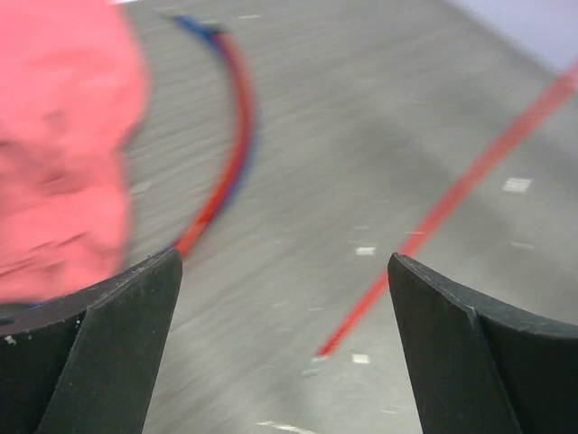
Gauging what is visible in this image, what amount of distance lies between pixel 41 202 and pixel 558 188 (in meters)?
0.589

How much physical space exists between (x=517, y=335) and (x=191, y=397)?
26.5 centimetres

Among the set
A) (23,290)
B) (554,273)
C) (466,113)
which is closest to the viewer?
(23,290)

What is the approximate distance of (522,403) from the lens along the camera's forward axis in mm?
67

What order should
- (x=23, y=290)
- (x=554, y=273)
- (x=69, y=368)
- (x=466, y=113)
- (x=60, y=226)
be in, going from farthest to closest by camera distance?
(x=466, y=113)
(x=554, y=273)
(x=60, y=226)
(x=23, y=290)
(x=69, y=368)

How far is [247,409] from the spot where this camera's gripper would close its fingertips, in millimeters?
183

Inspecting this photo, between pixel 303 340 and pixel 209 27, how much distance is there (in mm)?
458

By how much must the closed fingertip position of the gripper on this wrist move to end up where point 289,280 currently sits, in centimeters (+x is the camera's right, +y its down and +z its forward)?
(0.3, 4.1, 18.4)

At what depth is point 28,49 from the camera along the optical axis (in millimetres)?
425

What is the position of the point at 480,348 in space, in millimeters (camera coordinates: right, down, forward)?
(43, 29, 78)

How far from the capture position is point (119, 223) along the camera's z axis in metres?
0.322

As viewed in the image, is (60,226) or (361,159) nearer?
(60,226)

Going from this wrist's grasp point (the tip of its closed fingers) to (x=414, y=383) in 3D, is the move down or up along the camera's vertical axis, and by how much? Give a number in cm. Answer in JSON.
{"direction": "down", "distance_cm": 3.9}

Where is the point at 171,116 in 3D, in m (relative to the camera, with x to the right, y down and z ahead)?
(-0.140, -0.121, 0.419)

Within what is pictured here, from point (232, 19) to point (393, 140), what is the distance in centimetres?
31.3

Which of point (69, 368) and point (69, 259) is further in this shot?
point (69, 259)

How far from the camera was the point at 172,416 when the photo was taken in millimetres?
264

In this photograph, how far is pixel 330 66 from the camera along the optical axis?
1.675 feet

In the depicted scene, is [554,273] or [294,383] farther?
[554,273]

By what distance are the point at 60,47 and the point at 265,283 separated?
1.274 ft

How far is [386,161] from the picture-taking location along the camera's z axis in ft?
1.409

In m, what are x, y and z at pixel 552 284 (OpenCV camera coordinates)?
(0.280, 0.070, 0.372)

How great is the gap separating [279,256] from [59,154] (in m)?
0.219

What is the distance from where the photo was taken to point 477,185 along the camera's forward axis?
1.411 ft

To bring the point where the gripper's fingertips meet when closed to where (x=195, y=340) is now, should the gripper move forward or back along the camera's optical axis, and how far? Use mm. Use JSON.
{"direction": "forward", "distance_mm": 145}

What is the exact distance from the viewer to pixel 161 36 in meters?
0.494

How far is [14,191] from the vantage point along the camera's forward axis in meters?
0.318
